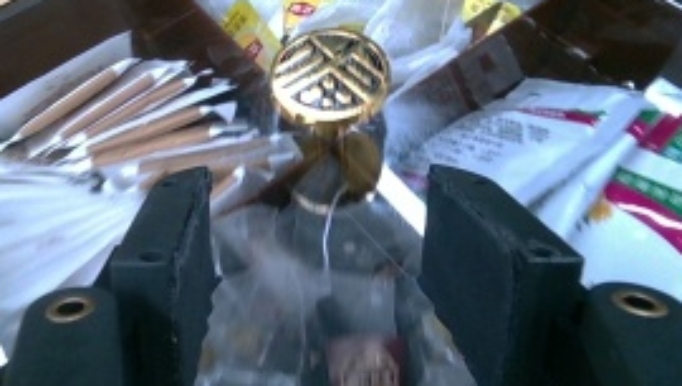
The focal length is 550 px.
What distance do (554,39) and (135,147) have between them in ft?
0.567

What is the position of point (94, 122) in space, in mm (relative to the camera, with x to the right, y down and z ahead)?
(-96, -27, 202)

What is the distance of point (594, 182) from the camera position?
0.171 meters

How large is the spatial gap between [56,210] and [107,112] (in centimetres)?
5.7

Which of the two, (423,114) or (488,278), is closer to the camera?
(488,278)

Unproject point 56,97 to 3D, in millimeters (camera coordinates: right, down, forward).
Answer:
(-111, -38, 201)

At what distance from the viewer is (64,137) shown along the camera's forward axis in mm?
197

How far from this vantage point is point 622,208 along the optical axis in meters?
0.174

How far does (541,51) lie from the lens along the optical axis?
23.3 centimetres

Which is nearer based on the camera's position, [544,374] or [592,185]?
[544,374]

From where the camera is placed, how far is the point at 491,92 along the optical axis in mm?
228

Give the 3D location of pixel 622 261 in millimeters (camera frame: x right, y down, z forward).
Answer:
(78, 19, 166)

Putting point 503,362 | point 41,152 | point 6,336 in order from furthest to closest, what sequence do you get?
point 41,152
point 6,336
point 503,362

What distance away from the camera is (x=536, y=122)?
0.196 metres

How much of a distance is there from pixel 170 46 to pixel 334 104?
12.2 centimetres

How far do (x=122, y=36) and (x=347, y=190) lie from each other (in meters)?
0.117

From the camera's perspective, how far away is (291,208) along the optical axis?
16.2 cm

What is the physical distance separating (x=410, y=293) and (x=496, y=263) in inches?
2.70

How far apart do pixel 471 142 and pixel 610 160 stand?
0.144 ft

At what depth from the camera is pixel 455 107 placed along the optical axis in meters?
0.215

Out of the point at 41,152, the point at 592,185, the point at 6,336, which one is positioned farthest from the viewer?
the point at 41,152

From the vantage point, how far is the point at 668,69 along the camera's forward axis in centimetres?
21.3

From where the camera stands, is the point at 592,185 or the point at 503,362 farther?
the point at 592,185
